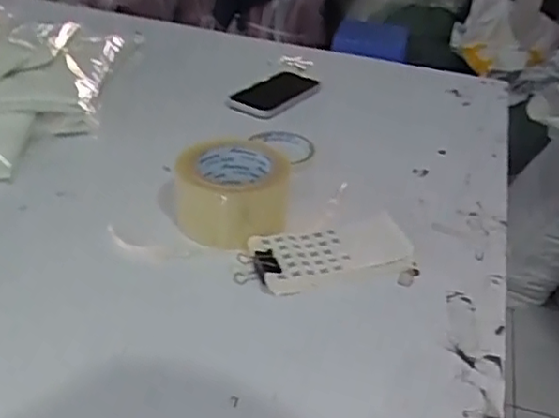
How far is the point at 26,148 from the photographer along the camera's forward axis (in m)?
0.680

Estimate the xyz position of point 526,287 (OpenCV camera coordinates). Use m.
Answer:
(0.676, 0.214, 1.674)

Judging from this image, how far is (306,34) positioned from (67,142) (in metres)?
1.518

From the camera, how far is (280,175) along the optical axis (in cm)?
57.6

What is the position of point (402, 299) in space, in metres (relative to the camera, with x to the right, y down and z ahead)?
(0.108, 0.080, 0.539)

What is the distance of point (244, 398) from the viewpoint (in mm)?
441

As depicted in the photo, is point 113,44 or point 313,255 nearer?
point 313,255

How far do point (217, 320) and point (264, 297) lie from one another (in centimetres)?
4.6

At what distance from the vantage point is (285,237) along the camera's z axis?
0.583 m

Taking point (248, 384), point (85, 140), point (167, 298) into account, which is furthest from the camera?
point (85, 140)

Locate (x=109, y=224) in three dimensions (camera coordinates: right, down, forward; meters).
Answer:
(-0.164, 0.015, 0.592)

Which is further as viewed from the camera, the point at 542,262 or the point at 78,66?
the point at 542,262

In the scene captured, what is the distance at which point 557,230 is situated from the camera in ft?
5.040

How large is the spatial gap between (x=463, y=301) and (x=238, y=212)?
8.62 inches

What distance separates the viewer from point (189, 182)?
0.562 metres

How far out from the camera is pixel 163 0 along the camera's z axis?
75.84 inches

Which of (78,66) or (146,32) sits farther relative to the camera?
(146,32)

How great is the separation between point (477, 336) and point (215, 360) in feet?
0.717

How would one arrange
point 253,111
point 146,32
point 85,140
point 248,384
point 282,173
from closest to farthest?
point 248,384 → point 282,173 → point 85,140 → point 253,111 → point 146,32

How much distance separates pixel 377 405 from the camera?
43.7 cm

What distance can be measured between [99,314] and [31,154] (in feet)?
0.866

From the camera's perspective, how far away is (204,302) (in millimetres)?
519

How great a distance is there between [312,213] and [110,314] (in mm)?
224
